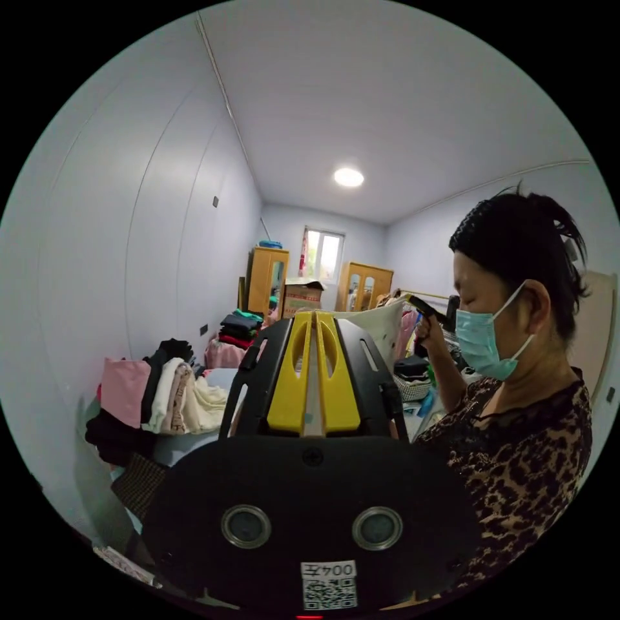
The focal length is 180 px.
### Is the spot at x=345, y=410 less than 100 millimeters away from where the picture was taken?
Yes

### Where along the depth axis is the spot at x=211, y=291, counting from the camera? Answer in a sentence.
The spot at x=211, y=291 appears at a camera distance of 81.8 inches.

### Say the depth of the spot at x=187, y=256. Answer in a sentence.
The spot at x=187, y=256 appears at a camera distance of 55.5 inches.

